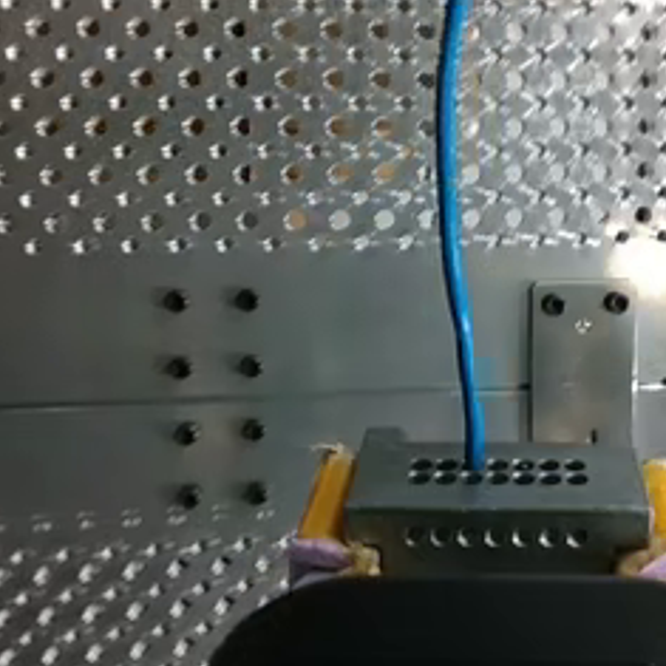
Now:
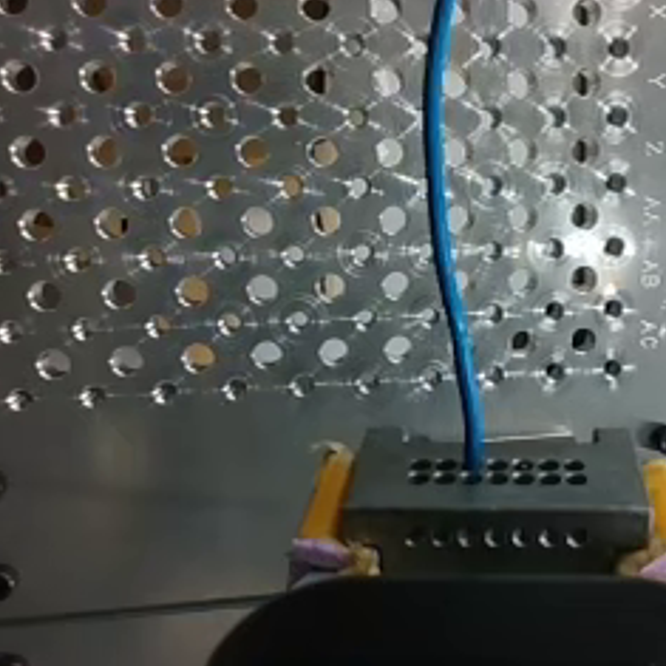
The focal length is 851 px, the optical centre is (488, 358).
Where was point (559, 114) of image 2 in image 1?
[628, 55]
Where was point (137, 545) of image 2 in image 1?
[339, 344]
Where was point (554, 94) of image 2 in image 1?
[625, 41]
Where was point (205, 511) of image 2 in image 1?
[383, 323]
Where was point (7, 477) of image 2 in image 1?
[260, 292]
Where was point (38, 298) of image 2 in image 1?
[285, 174]
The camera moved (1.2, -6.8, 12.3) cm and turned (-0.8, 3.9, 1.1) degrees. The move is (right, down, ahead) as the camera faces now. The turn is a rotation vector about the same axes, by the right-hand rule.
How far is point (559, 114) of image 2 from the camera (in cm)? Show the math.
Match in image 1: (628, 55)
Lens distortion: small
Without the rotation = (628, 55) rotated by (0.8, -3.9, -1.1) degrees = (564, 42)
Parallax in y = 42 - 114 = -72 px
Pixels from centre = 42 - 358 = -316 px
Depth = (focal length × move down - pixels from centre × move ahead) / parallax = (851 × (-6.8) - (-316) × 12.3) / (-72) = (-5786.8 - (-3886.8)) / (-72) = -1900 / (-72) = 26.4 cm
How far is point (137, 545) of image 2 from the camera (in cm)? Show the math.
Match in image 1: (339, 344)
Lens distortion: small
Without the rotation = (339, 344) rotated by (0.8, -3.9, -1.1) degrees = (278, 335)
Parallax in y = 335 - 545 = -210 px
Pixels from centre = 335 - 358 = -23 px
Depth = (focal length × move down - pixels from centre × move ahead) / parallax = (851 × (-6.8) - (-23) × 12.3) / (-210) = (-5786.8 - (-282.9)) / (-210) = -5503.9 / (-210) = 26.2 cm
